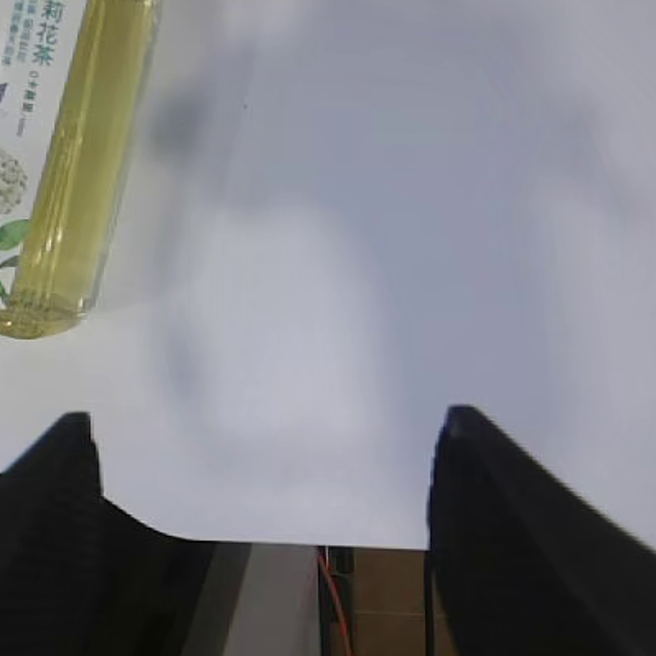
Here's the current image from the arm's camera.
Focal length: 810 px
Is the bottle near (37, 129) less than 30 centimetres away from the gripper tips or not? Yes
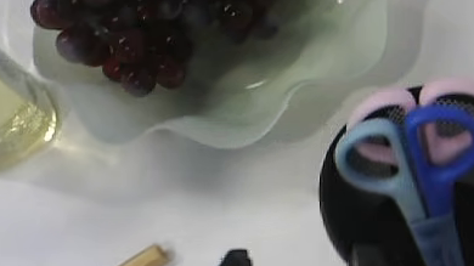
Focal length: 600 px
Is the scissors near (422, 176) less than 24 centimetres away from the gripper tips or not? Yes
